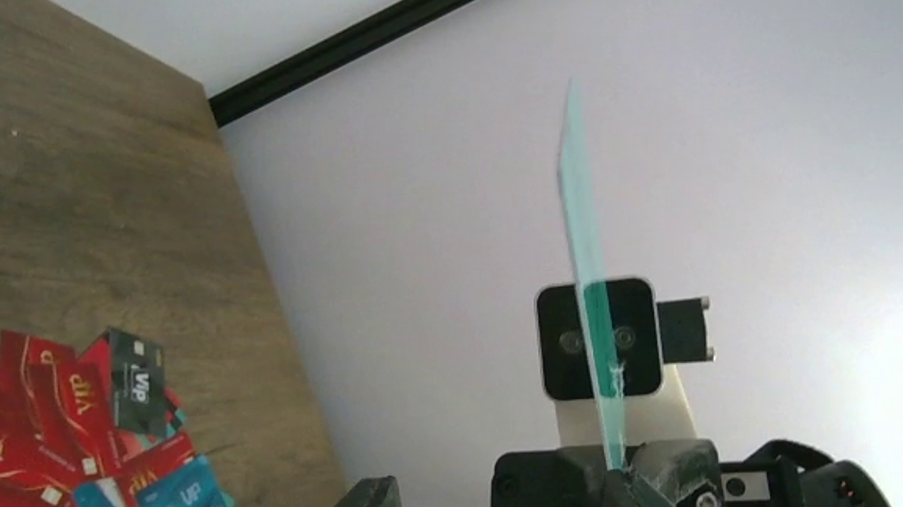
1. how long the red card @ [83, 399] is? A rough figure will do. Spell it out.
Three inches.
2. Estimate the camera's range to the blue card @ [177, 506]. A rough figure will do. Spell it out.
Nineteen inches.
